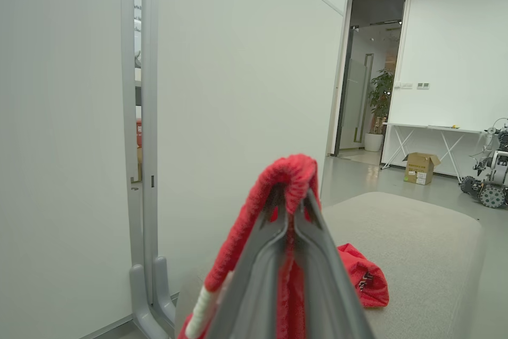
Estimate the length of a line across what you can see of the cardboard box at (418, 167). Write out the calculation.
Actual span ≈ 32.6 cm
Opposite edges: (406, 166), (433, 170)
Apparent span = sqrt((433 - 406)^2 + (170 - 166)^2) = 27 px
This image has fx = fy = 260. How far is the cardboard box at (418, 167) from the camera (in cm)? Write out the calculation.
Depth = focal length * actual span / apparent span = 260 * 32.6 / 27 = 313.9 cm
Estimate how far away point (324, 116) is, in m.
1.377
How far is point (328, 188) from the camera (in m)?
2.789
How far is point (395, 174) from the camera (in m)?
3.727
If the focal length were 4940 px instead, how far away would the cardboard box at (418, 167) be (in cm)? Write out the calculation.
Depth = focal length * actual span / apparent span = 4940 * 32.6 / 27 = 5964.6 cm
